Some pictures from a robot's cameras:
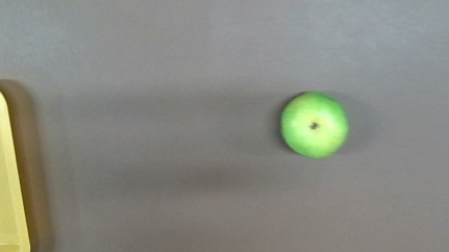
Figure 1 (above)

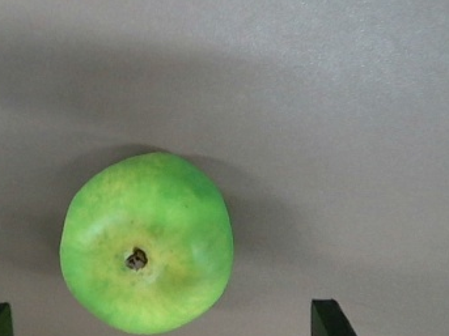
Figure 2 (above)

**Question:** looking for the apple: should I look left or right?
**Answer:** left

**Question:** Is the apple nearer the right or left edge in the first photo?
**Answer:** right

